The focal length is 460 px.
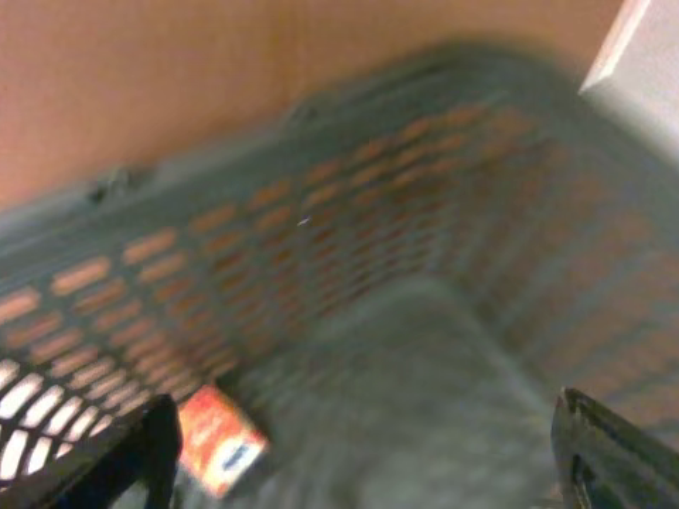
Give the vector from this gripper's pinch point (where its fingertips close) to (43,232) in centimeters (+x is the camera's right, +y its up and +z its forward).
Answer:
(-14.1, 4.4, 12.4)

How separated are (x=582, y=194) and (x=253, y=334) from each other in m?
0.270

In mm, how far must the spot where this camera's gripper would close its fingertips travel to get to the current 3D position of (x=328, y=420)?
333

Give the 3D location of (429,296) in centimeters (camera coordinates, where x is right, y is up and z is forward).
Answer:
(9.3, -4.3, 46.6)

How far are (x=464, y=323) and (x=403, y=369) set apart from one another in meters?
0.078

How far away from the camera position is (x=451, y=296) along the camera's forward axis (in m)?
0.460

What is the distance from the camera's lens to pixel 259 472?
38.7cm

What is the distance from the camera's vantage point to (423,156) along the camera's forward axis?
320 mm

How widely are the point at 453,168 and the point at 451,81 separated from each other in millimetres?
80

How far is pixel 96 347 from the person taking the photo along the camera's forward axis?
0.292 meters

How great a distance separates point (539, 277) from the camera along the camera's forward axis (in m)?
0.352

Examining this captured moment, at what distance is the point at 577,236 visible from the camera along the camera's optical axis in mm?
303

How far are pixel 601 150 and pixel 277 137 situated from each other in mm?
189

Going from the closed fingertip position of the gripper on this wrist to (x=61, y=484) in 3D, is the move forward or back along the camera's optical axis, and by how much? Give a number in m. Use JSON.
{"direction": "back", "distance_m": 0.028}

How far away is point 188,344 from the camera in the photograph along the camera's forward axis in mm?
345

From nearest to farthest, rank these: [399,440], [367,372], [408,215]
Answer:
[408,215]
[399,440]
[367,372]

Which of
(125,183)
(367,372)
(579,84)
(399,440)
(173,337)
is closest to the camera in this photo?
(125,183)

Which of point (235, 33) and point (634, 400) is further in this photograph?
point (634, 400)

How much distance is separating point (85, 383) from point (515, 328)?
33.8cm

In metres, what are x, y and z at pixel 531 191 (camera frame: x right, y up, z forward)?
(0.140, 0.046, 0.325)

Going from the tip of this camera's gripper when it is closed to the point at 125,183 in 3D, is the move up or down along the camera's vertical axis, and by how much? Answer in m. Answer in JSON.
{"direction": "up", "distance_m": 0.069}

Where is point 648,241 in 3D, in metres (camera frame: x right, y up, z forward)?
(0.181, 0.008, 0.255)

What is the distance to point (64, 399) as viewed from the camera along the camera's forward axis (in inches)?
12.28

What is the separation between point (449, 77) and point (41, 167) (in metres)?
0.243

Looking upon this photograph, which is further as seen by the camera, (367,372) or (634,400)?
(367,372)

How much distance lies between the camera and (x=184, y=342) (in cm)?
34.0

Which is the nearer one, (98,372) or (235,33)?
(235,33)
